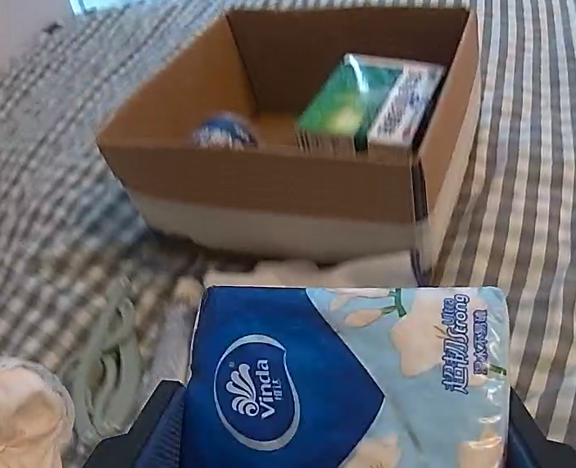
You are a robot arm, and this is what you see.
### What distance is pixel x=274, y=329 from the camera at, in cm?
11.0 cm

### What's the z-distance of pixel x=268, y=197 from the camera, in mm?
285 mm

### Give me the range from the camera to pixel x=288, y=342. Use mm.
108 mm

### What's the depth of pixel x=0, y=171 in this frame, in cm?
53.1 cm

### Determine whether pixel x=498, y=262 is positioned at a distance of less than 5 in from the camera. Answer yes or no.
no

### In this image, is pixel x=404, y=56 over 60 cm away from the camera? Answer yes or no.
no

